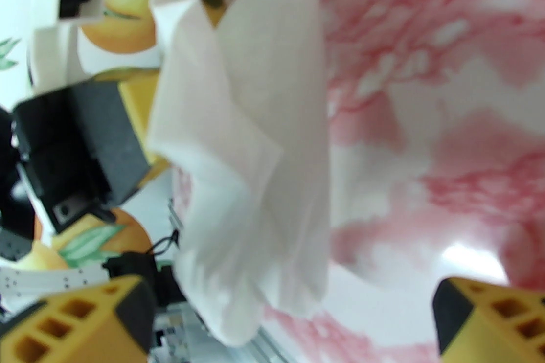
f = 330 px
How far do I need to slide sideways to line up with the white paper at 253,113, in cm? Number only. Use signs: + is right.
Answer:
-1.7
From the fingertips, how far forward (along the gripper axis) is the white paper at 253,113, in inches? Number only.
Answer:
2.2
